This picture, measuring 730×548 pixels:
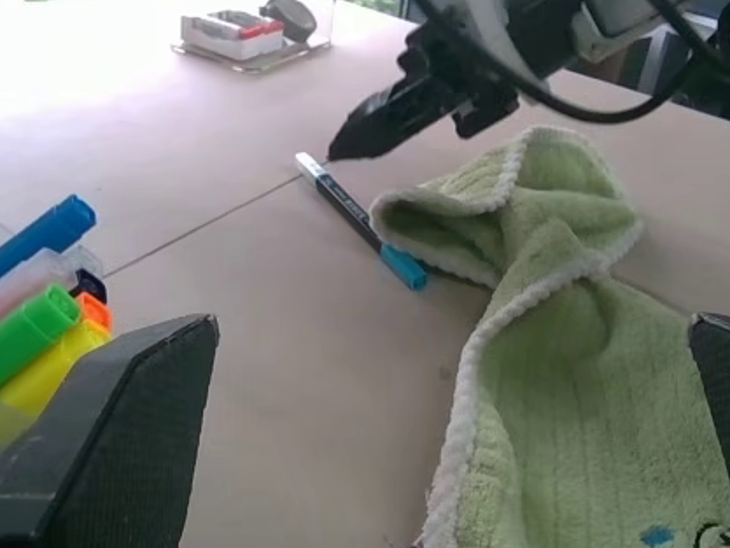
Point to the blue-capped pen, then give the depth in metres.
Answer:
[356,219], 0.388 metres

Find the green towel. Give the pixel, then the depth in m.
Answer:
(575, 449), 0.260 m

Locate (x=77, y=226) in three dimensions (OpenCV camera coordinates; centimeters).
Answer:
(-7.8, -1.3, 18.8)

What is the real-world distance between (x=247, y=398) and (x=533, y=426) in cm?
11.2

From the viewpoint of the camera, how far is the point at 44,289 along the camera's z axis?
15.1 cm

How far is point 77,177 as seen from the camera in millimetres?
401

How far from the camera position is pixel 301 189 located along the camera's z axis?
0.422 meters

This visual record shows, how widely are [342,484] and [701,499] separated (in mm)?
122

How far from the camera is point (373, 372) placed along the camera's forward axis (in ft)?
0.953

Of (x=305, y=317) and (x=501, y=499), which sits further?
(x=305, y=317)

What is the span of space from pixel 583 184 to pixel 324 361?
0.750 ft

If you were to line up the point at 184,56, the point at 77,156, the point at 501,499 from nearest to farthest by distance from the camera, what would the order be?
the point at 501,499
the point at 77,156
the point at 184,56

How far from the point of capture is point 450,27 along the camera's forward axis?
310 mm

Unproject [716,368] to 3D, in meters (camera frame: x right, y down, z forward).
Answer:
(0.048, 0.013, 0.092)

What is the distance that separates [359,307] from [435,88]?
111 millimetres

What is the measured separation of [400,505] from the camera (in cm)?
23.4

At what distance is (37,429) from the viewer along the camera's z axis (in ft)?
0.216

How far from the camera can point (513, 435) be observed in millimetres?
261

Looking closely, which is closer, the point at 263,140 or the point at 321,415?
the point at 321,415
